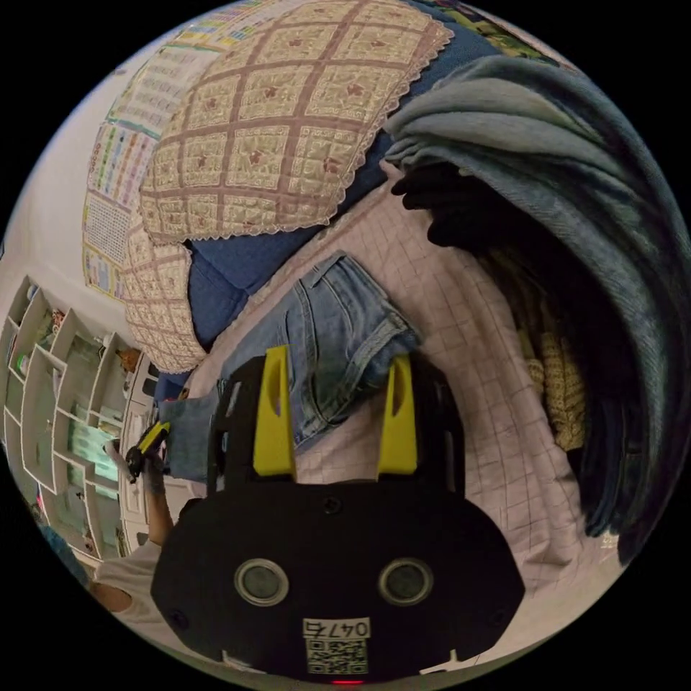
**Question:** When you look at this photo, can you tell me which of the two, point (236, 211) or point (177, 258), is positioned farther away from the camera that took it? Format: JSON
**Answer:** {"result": "point (177, 258)"}

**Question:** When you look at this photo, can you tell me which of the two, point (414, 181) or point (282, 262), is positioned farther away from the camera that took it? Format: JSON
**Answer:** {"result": "point (282, 262)"}

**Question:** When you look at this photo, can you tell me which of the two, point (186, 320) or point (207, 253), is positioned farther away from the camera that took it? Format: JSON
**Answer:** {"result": "point (186, 320)"}

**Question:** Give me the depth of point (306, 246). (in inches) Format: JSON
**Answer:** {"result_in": 22.0}

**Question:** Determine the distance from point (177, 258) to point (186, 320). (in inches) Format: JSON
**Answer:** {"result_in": 11.7}

